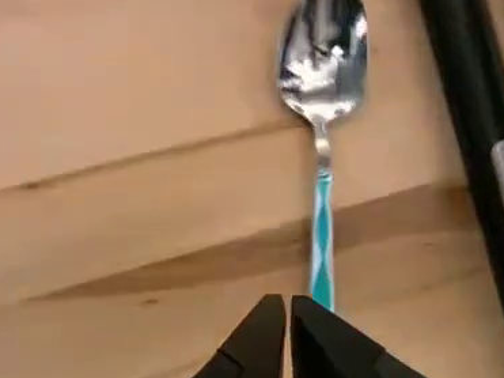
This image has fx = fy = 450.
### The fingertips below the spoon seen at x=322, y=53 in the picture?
yes

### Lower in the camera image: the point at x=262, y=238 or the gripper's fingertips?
the gripper's fingertips

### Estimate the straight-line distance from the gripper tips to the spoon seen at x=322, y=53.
about 0.135 m

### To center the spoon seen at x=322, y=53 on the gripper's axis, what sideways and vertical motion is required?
0.019 m to the right, then 0.066 m up

